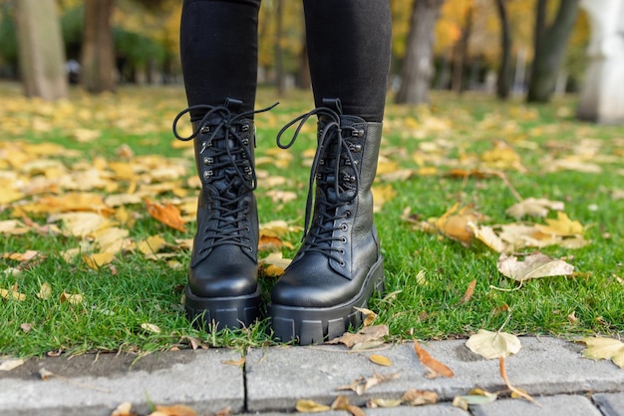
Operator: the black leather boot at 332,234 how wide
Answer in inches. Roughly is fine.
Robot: about 4 in
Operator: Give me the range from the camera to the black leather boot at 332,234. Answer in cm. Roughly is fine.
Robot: about 111 cm
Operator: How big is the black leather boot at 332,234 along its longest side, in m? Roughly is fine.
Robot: about 0.29 m
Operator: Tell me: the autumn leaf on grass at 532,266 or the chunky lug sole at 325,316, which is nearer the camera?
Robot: the chunky lug sole
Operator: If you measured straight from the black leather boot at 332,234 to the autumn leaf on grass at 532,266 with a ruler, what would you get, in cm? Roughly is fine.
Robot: about 31 cm
